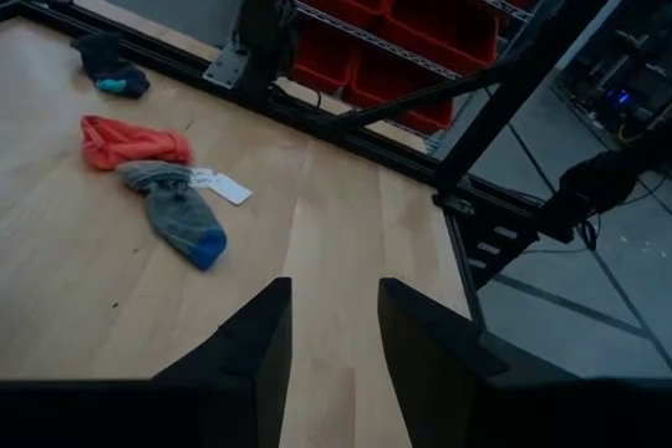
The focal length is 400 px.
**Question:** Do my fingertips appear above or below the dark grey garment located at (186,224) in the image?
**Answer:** Below.

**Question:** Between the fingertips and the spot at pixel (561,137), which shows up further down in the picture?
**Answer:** The fingertips.

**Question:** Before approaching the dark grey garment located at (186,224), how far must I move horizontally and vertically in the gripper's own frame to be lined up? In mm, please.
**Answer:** 127 mm left and 81 mm down.

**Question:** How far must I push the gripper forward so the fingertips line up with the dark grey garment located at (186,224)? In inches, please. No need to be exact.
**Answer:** 11 in.

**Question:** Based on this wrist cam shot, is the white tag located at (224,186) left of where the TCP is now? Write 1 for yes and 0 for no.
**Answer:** 1

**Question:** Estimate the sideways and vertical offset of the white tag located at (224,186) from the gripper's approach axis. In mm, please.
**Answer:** 104 mm left and 65 mm down.

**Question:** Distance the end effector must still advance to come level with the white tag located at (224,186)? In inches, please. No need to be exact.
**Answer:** 15 in.

